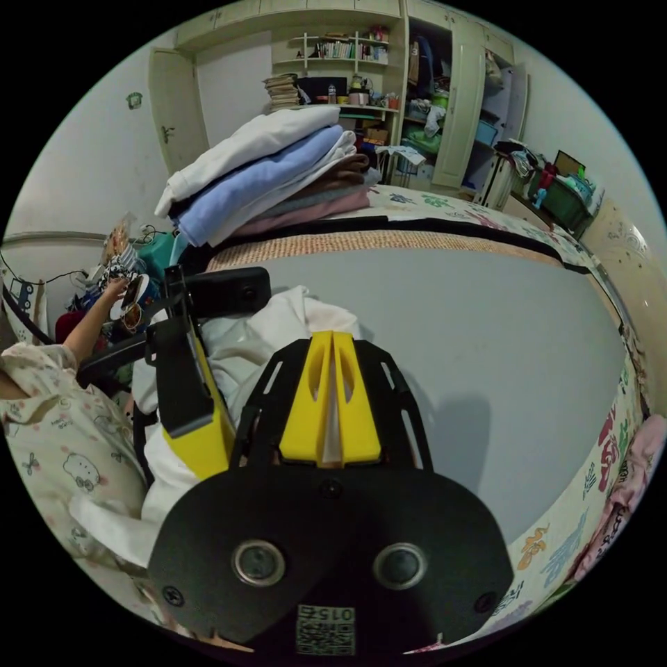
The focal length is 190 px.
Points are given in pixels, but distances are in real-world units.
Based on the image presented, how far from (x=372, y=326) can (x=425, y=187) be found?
3794mm

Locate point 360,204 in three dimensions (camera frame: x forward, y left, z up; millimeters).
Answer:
(667, -129, 543)

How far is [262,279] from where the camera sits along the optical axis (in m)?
0.32

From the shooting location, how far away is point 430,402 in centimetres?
28.1

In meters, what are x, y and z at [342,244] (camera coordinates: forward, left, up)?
(0.525, -0.039, 0.278)

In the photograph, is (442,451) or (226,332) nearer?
(442,451)

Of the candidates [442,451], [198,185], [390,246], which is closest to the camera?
[442,451]

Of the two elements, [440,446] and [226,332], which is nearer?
[440,446]

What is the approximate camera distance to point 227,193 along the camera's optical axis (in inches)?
14.76

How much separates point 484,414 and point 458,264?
0.43 meters

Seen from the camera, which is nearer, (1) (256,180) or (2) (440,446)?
(2) (440,446)

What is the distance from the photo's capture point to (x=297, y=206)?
22.19 inches

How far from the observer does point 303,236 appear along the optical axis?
0.56 meters

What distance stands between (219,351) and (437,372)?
38.0 centimetres

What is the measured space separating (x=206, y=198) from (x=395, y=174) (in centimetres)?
350.1

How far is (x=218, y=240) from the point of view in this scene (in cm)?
50.1

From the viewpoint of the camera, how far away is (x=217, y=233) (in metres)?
0.47

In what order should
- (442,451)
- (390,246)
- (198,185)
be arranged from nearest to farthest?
(442,451) < (198,185) < (390,246)

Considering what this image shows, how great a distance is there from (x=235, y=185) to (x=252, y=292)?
33.3 cm

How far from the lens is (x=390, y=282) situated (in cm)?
42.9

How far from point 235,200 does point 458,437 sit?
0.71 meters

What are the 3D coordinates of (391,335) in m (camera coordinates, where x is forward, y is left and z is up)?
(0.351, -0.117, 0.009)

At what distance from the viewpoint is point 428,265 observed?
469 mm
